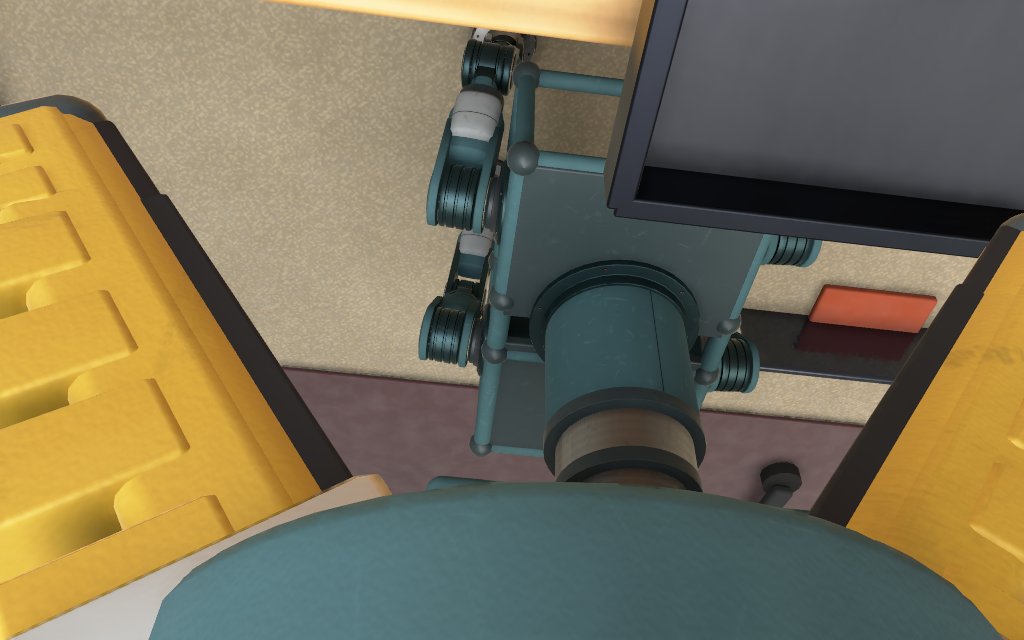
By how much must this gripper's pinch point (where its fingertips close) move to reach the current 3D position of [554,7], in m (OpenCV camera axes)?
(0.016, -0.149, 0.310)

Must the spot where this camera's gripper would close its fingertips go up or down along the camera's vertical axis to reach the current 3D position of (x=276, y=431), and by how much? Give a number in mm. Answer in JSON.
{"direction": "down", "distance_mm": 20}

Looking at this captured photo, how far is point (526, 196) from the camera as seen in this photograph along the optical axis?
33.93 inches

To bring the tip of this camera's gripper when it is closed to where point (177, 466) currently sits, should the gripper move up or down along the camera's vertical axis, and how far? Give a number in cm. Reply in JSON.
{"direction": "down", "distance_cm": 2.2}

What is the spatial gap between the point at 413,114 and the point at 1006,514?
135.2cm

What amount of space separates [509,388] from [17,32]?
0.943m

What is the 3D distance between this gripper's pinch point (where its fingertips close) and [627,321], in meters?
0.762

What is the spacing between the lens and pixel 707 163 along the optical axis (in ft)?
1.565

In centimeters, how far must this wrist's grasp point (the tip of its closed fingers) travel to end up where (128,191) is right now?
5.5

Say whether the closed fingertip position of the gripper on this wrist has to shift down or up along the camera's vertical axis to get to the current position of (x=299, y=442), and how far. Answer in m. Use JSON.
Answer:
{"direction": "down", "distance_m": 0.021}

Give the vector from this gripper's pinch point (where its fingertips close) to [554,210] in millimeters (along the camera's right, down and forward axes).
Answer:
(38, -104, 755)

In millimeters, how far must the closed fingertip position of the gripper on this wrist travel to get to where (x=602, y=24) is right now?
348

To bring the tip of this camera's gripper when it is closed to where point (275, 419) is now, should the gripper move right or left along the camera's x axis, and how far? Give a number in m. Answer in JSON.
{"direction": "left", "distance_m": 0.026}

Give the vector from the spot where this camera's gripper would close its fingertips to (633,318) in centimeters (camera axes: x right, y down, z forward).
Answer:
(12.1, 0.9, 75.7)

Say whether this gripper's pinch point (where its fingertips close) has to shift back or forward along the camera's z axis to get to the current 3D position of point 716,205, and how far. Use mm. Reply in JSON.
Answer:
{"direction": "forward", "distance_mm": 339}

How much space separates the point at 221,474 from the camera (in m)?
0.065

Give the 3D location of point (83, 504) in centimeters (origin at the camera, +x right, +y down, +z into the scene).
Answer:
(-3.2, 1.4, 6.3)

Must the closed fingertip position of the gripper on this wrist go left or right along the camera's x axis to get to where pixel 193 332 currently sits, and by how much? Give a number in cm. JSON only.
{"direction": "left", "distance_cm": 3.5}

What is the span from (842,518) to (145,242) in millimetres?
71

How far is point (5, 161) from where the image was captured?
9.1 cm
